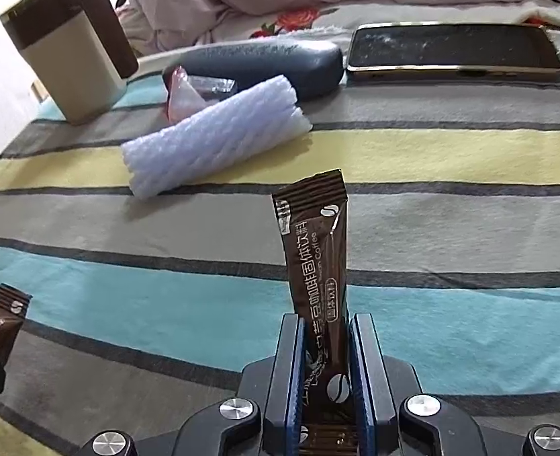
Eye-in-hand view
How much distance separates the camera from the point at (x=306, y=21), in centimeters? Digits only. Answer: 66.4
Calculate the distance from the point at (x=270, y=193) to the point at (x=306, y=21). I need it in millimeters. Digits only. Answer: 568
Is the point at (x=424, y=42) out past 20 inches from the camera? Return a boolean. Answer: False
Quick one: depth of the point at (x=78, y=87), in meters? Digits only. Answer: 0.324
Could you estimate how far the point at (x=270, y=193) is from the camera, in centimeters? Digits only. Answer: 21.4
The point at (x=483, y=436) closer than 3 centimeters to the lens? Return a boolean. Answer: False
